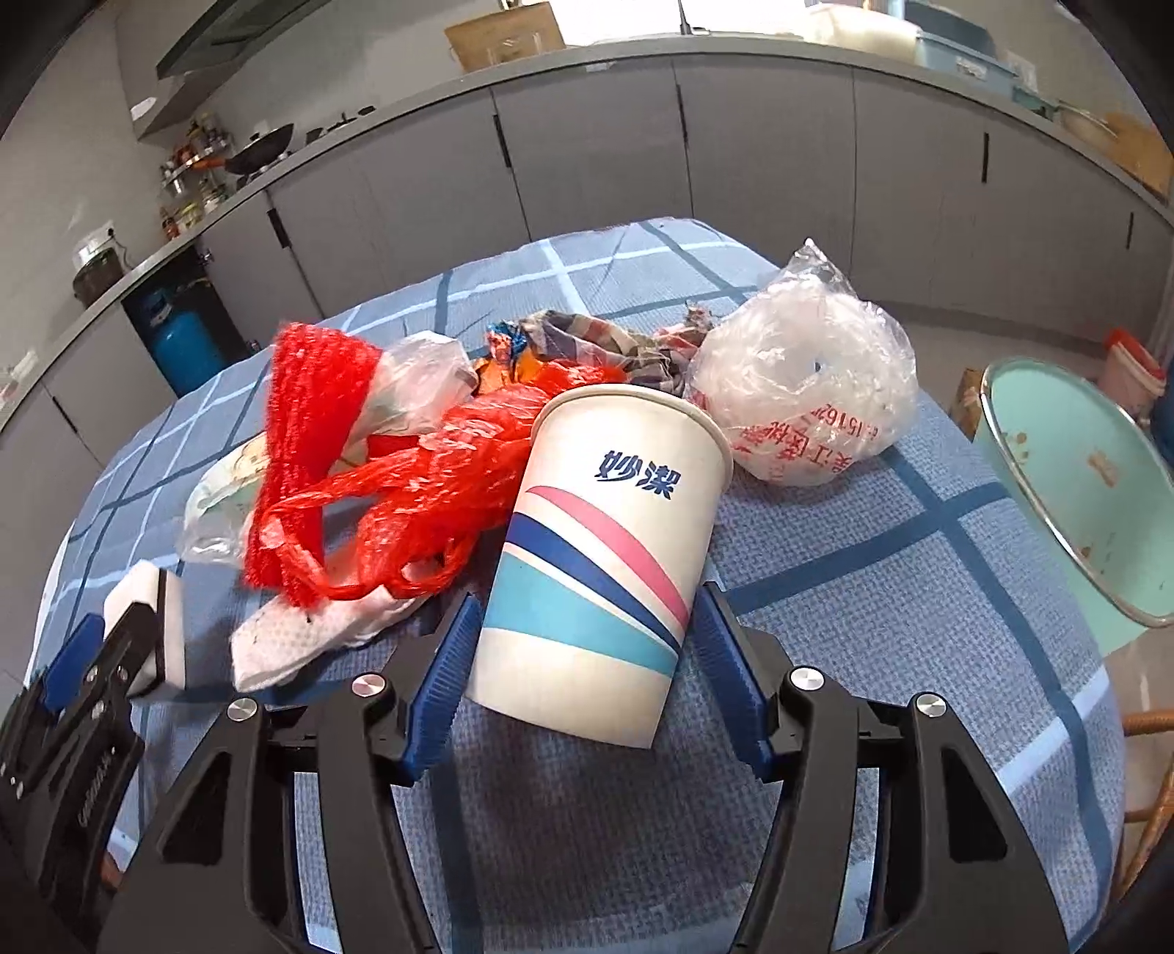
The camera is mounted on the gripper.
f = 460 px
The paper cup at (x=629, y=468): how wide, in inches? 1.9 inches
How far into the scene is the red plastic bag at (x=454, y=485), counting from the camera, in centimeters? Somewhere near 14.1 centimeters.
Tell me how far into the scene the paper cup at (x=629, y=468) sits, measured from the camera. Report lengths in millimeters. About 108 millimeters from the camera.
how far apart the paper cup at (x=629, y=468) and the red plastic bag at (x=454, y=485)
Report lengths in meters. Looks like 0.062 meters.
